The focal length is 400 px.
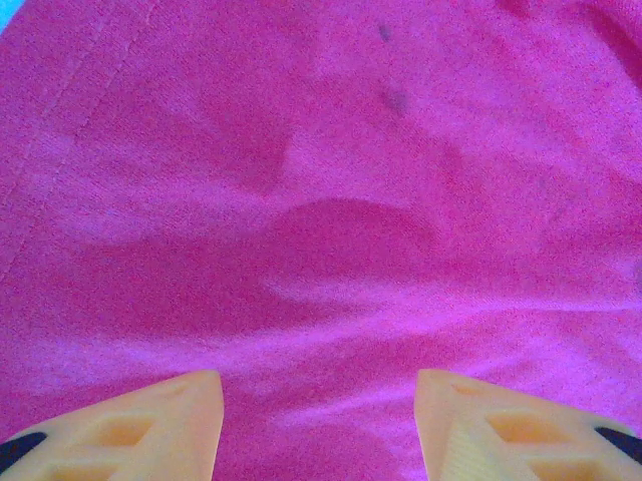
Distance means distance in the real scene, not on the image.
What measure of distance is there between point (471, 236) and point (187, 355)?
3.77 inches

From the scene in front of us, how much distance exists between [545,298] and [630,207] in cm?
4.8

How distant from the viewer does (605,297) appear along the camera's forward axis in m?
0.154

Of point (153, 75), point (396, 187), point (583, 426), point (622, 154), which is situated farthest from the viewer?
point (622, 154)

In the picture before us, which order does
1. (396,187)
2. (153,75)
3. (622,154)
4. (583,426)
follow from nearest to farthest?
1. (583,426)
2. (153,75)
3. (396,187)
4. (622,154)

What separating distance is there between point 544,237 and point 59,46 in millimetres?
153

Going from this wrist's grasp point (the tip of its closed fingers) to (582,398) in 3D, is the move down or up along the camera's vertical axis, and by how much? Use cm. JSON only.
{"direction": "down", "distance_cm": 3.0}

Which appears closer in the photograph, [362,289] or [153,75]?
[153,75]

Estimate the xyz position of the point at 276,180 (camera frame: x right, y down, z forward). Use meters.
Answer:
(-0.011, -0.017, 0.107)

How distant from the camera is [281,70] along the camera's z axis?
10.0 cm

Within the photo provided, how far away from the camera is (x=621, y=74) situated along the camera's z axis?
0.132m

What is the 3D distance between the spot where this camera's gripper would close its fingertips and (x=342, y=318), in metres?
0.033

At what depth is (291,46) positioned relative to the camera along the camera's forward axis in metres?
0.100

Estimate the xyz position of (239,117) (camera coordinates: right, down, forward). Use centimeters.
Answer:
(-1.9, -3.2, 10.0)

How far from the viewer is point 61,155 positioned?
3.57 inches

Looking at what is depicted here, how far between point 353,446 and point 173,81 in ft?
0.413

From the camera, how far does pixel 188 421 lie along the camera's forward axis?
0.071 meters

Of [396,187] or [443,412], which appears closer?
[443,412]

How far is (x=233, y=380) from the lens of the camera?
11.6 cm

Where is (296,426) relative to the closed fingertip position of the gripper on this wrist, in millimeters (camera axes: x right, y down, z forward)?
(-7, 24, 33)

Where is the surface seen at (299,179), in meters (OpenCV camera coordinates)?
(-0.004, -0.017, 0.108)

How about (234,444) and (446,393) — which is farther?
(234,444)

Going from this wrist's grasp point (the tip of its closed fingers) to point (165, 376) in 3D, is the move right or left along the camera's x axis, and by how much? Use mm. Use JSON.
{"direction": "left", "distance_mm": 43}

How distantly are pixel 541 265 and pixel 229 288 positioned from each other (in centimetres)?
11.0

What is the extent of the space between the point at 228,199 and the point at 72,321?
5.0 centimetres

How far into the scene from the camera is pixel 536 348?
0.492 ft

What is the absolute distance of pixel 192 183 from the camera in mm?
101
